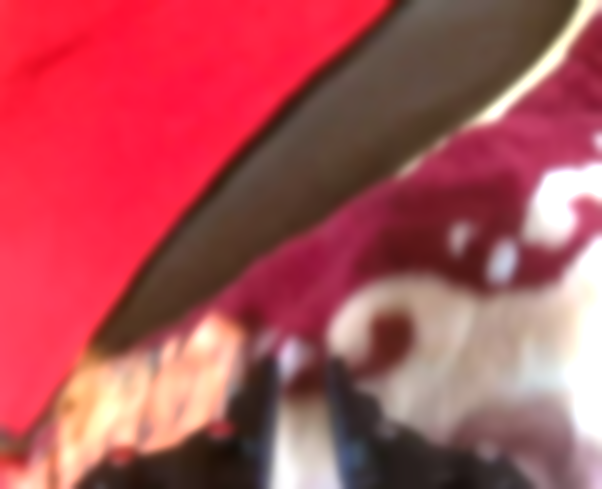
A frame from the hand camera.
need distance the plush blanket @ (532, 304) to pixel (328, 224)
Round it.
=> Approx. 0.12 m.
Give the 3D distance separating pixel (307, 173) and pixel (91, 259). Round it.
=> Approx. 0.19 m.
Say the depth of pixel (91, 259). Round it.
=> Approx. 0.23 m.
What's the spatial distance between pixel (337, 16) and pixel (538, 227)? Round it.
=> Approx. 0.15 m.
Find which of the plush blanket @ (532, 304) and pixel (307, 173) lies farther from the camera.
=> Pixel (307, 173).
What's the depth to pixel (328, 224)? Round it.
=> Approx. 0.19 m.
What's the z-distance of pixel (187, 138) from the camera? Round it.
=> Approx. 0.19 m.
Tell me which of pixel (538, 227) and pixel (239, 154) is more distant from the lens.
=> Pixel (239, 154).
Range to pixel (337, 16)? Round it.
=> Approx. 0.16 m.
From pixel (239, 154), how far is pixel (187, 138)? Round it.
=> Approx. 0.04 m.
